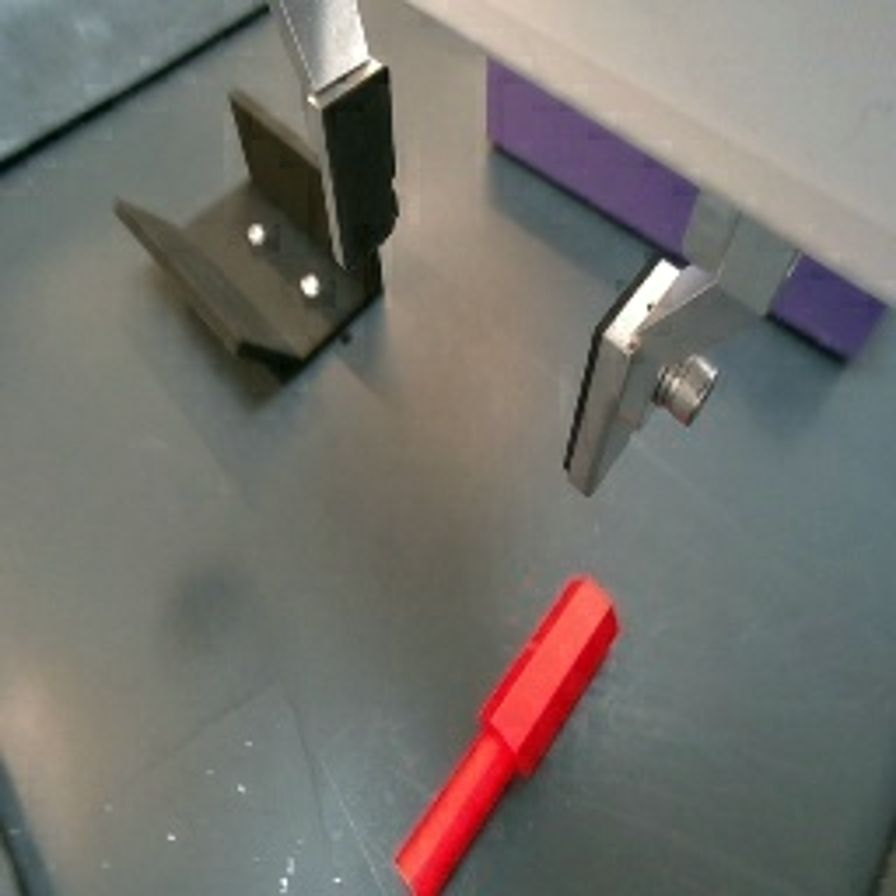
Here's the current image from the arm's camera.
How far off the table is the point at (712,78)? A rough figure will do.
7 inches
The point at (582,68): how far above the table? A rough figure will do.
7 inches
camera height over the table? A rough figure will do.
8 inches
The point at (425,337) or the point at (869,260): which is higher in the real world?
the point at (869,260)
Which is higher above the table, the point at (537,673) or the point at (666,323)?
the point at (666,323)
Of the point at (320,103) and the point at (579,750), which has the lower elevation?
the point at (579,750)
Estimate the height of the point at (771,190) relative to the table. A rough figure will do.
7 inches
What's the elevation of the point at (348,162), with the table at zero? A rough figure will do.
5 inches
